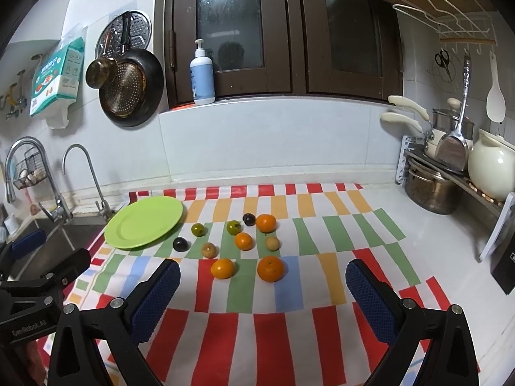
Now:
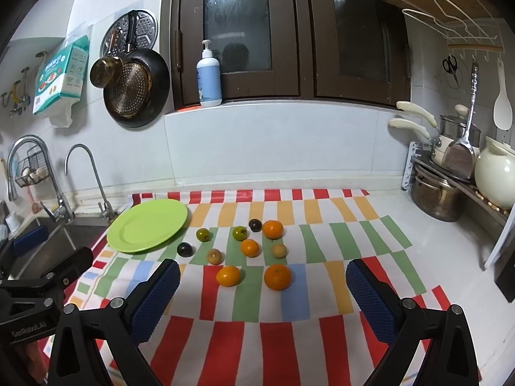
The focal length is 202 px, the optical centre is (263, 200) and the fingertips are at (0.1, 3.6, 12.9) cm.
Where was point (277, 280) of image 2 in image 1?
[270, 271]
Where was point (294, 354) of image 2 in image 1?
[287, 344]
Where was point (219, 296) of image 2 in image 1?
[214, 288]
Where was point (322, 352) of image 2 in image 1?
[316, 342]
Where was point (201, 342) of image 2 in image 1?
[196, 334]
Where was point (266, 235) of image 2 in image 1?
[260, 228]
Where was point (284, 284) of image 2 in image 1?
[277, 275]
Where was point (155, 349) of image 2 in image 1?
[151, 342]
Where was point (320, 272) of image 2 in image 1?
[313, 264]
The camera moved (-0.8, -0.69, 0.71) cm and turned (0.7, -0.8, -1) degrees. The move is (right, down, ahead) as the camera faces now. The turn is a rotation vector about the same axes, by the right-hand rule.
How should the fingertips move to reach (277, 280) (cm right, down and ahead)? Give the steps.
In image 1: (270, 271)
Lens distortion: small
Corrected for the turn = (270, 271) rotated by (-0.7, 0.8, 1) degrees = (272, 274)
Disparity in y = 274 - 280 = -6 px, too small to triangulate
Depth: about 26.7 cm
Right of the camera: about 2.0 cm
Down from the camera: about 11.3 cm
Offset = (right, down, depth) - fingertips = (2.0, 11.3, 26.7) - (0.1, 3.6, 12.9) = (1.9, 7.7, 13.8) cm
Between the fingers? no
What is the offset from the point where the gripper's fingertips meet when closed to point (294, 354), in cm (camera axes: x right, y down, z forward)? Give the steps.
In image 1: (287, 344)
Lens distortion: too large to triangulate
Depth: about 18.5 cm
Right of the camera: about 3.6 cm
Down from the camera: about 18.3 cm
Offset = (right, down, depth) - fingertips = (3.6, 18.3, 18.5) - (0.1, 3.6, 12.9) = (3.5, 14.7, 5.6) cm
Between the fingers? no
